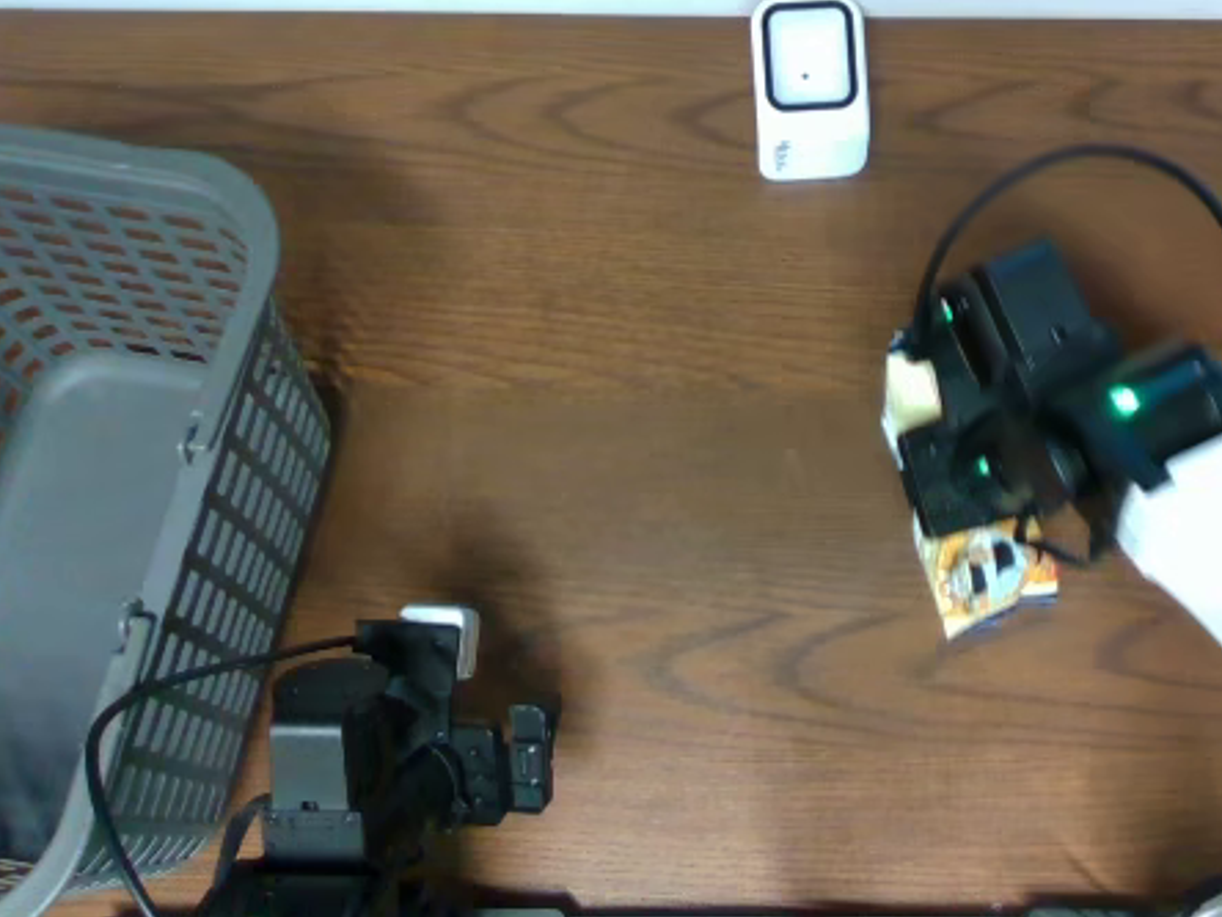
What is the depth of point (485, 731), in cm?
72.3
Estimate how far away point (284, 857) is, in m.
0.621
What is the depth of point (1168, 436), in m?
0.508
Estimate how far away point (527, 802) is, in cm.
75.5
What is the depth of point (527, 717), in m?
0.746
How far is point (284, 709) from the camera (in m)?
0.608
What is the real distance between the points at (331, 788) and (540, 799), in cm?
17.0
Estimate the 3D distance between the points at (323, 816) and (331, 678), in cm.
6.8
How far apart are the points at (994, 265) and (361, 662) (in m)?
0.379
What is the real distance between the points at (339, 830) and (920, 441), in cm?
36.0
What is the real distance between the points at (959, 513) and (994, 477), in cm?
4.8
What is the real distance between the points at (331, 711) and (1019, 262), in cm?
39.1
